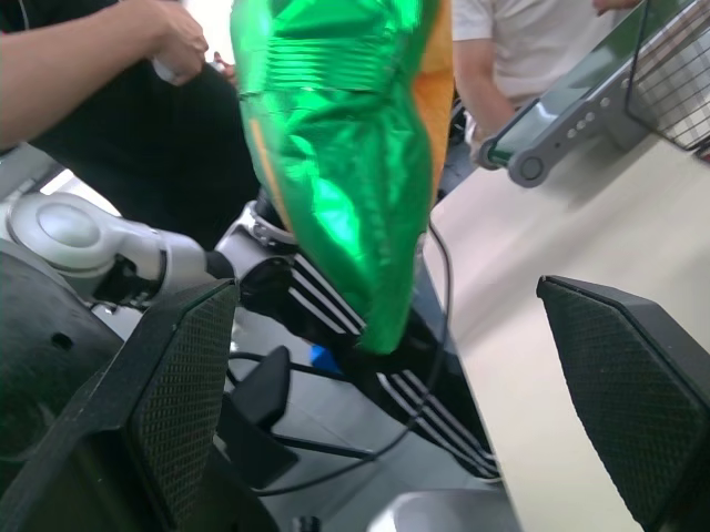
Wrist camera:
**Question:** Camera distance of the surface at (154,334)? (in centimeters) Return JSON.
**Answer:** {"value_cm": 7.1}

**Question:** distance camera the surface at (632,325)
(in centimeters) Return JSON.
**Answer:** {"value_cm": 7.2}

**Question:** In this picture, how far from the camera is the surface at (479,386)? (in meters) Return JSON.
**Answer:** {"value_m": 0.362}

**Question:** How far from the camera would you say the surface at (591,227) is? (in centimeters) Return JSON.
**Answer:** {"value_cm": 39.3}

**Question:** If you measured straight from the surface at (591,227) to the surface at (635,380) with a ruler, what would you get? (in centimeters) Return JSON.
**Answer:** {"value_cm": 37.0}

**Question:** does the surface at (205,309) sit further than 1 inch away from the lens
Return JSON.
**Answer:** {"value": true}

